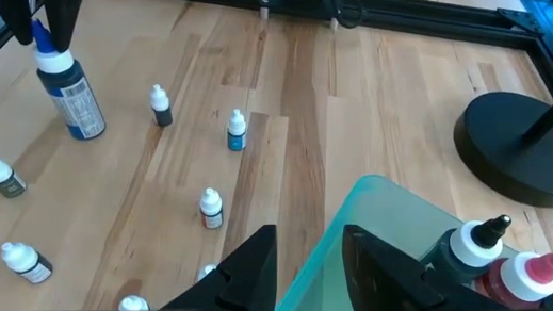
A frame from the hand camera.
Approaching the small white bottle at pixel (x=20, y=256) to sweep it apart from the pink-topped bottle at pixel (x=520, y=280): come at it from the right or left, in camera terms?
Right
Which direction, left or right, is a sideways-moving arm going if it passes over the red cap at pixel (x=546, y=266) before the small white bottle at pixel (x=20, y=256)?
Left
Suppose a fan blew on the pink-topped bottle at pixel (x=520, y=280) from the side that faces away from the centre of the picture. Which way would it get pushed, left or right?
Left
